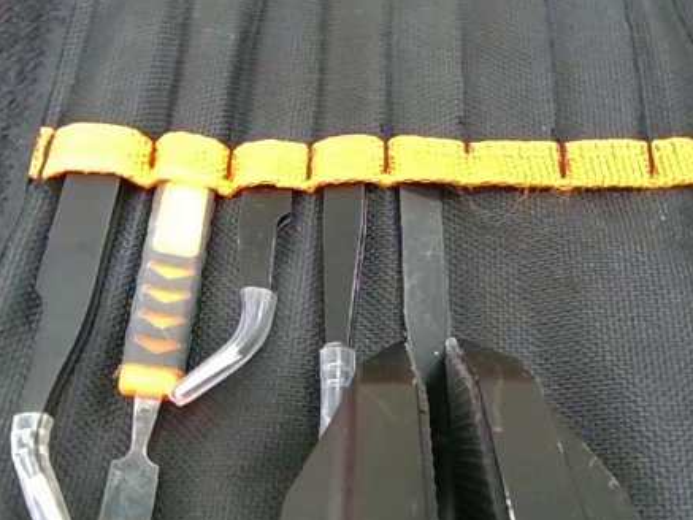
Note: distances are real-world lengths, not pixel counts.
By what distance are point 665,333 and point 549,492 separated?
0.052 m

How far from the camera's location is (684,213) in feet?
0.366

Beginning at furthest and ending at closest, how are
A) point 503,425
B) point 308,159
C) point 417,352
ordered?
point 308,159 → point 417,352 → point 503,425

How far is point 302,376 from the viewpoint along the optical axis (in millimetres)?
100

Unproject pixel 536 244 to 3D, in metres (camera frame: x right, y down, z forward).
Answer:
(0.034, -0.003, 0.111)

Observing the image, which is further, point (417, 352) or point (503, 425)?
point (417, 352)

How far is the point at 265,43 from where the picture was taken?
13.9 cm

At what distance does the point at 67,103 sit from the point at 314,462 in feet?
0.315

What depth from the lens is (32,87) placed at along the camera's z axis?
0.428ft

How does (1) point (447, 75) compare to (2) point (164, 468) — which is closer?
(2) point (164, 468)

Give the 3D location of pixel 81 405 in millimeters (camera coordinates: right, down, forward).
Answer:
(-42, 23, 99)

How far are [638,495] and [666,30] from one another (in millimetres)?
100

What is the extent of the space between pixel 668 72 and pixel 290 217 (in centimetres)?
8.3

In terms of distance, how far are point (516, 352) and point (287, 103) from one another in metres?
0.067

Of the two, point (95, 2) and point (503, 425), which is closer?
point (503, 425)

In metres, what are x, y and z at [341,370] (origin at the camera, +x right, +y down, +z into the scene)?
(-0.001, 0.017, 0.094)

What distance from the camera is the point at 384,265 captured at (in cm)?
11.1

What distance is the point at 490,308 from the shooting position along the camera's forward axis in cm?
10.6

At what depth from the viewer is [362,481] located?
0.062 metres

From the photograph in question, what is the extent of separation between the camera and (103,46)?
0.443 ft

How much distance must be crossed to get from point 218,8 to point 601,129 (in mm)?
86

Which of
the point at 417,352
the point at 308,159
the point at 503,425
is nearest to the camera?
the point at 503,425

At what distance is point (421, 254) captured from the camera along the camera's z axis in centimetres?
11.0
